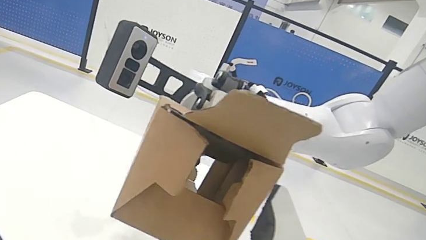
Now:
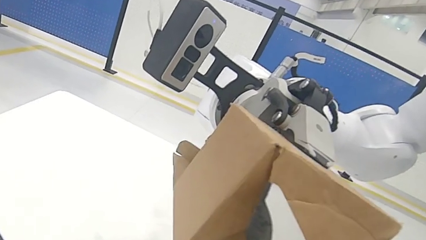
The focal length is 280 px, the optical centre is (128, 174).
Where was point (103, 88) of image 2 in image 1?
[78, 87]
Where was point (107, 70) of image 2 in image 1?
[81, 69]
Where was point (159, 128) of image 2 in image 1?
[137, 125]
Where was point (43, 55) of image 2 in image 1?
[15, 57]
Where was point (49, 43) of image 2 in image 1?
[20, 44]
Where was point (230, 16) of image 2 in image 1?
[201, 11]
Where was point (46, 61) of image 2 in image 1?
[19, 63]
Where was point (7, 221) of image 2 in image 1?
out of view
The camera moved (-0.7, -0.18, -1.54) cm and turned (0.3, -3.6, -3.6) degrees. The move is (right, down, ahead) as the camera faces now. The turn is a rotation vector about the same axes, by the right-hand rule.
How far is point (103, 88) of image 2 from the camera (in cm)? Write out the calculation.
Match in image 1: (78, 87)
Lens distortion: small
Corrected for the turn = (78, 87) rotated by (-0.3, 3.6, 3.6) degrees = (101, 87)
Parallax in x = 101 - 103 = -2 px, too small to triangulate
Depth by eye: about 276.7 cm
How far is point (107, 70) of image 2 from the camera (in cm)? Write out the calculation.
Match in image 1: (81, 69)
Lens distortion: small
Corrected for the turn = (81, 69) rotated by (-0.3, 3.6, 3.6) degrees = (106, 69)
Parallax in x = 106 - 107 = -1 px, too small to triangulate
Depth by eye: about 319.8 cm
